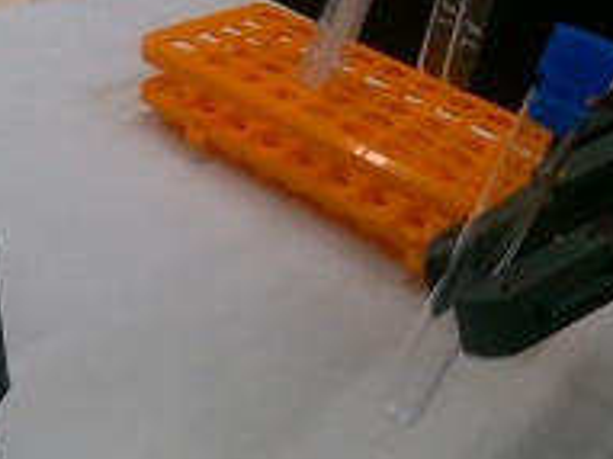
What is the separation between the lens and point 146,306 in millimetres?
284

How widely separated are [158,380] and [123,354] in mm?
18

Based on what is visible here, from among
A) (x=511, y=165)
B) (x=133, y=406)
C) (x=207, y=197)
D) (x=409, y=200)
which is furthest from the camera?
(x=207, y=197)

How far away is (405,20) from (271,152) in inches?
36.82

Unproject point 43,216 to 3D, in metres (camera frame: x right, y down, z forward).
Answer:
(-0.121, -0.006, 0.313)

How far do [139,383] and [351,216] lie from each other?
145 mm

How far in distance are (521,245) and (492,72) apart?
1023mm

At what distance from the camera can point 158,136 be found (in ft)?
1.285

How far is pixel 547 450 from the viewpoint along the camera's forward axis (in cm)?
27.7

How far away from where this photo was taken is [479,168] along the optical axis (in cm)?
34.8

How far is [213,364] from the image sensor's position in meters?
0.268

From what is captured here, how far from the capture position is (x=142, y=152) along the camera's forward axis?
37.6 centimetres

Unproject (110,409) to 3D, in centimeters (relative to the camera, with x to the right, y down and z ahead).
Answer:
(-6.9, 6.3, 23.9)

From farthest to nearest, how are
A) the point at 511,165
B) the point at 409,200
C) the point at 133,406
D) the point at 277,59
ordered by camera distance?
the point at 277,59
the point at 409,200
the point at 133,406
the point at 511,165

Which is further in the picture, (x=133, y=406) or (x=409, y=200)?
(x=409, y=200)

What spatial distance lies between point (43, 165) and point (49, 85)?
0.088 meters

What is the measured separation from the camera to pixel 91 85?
42.2 cm

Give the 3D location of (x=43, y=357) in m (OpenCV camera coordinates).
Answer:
(-0.097, 0.047, 0.249)

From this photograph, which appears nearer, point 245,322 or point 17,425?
point 17,425

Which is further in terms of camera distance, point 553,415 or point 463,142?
point 463,142

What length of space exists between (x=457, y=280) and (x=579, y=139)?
0.064 meters

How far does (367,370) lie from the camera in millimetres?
288

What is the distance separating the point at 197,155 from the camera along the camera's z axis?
0.387 metres
